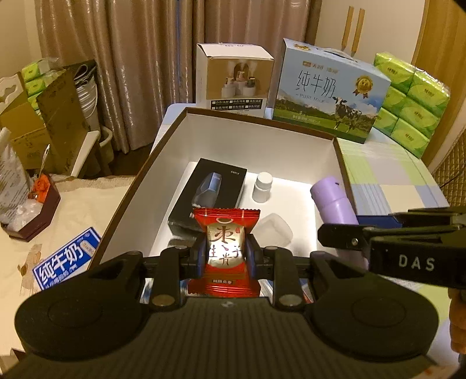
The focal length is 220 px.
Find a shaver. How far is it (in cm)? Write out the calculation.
Location: (210, 195)
Opposite edges: (198, 187), (217, 195)
Size in the image = sqrt((217 - 198)^2 + (195 - 187)^2) = 21 px
Actual size ≈ 3.0 cm
Depth = focal length * actual size / size in the image = 220 * 3.0 / 21 = 31.4 cm
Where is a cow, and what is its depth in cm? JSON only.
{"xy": [343, 112], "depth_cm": 44.9}
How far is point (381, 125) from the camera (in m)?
0.55
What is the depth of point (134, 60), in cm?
109.3
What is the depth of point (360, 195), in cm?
37.6
